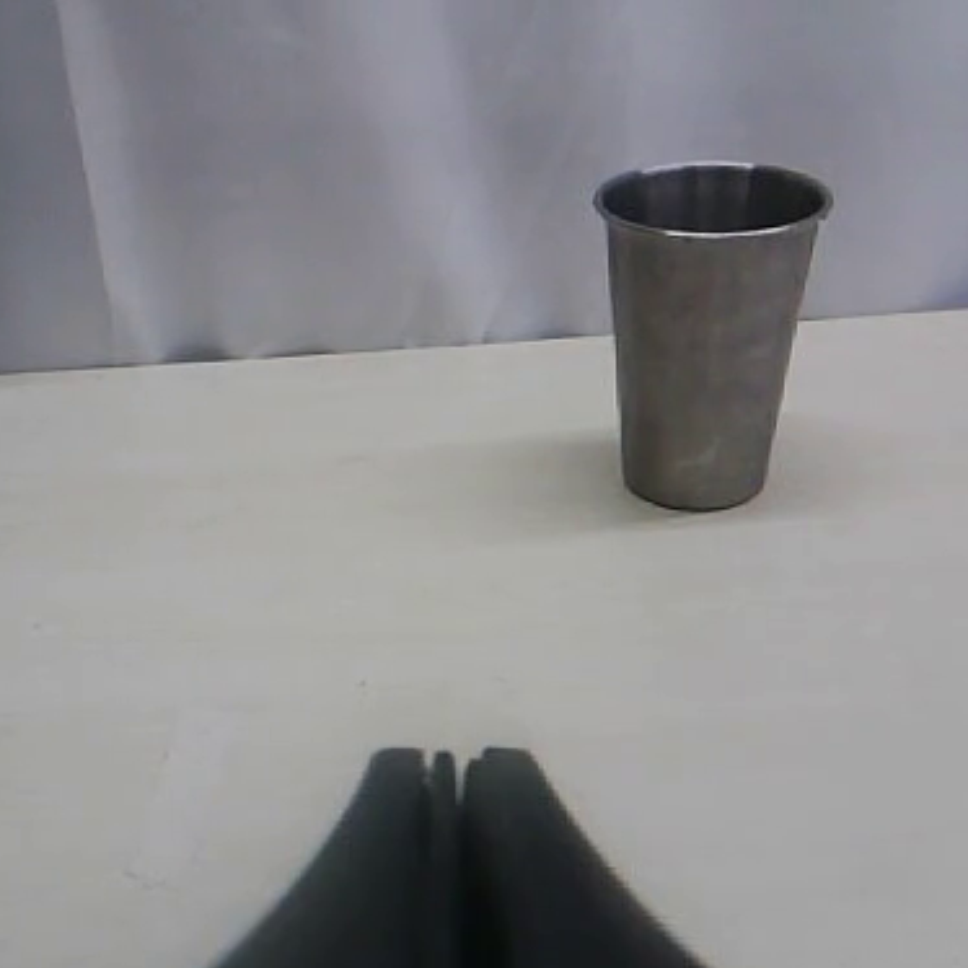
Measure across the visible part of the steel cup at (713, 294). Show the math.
Real size ≈ 14.1 cm
Edge pixels: (713, 164), (713, 511)
Size in pixels = 511 - 164 = 347 px
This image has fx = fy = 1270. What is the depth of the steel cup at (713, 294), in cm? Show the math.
Depth = focal length × real size / size in pixels = 1270 × 14.1 / 347 = 51.6 cm
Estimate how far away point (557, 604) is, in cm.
47.3
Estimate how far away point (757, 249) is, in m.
0.46
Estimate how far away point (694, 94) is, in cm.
62.7
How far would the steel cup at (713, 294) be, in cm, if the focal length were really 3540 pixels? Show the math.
Depth = focal length × real size / size in pixels = 3540 × 14.1 / 347 = 143.8 cm
